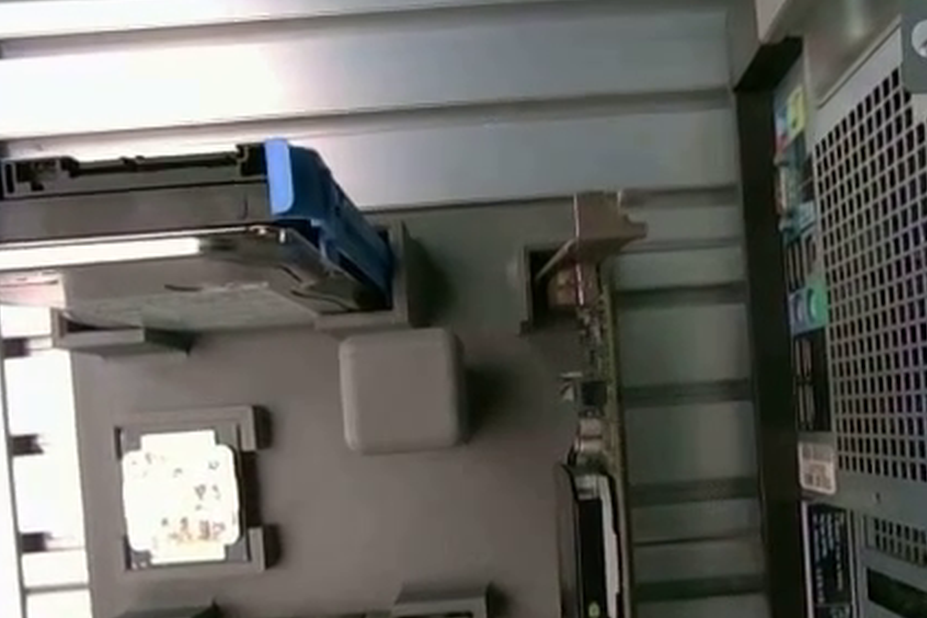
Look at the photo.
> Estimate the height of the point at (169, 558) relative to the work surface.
2.1 centimeters
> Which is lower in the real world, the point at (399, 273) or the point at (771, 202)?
The point at (771, 202)
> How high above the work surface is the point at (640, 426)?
0.0 centimeters
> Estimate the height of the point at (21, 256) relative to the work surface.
15.0 centimeters
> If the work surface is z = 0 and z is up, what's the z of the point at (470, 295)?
0.0 centimeters
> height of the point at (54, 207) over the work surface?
15.3 centimeters
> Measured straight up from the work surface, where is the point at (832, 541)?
1.6 centimeters
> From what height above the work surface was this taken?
34.6 centimeters
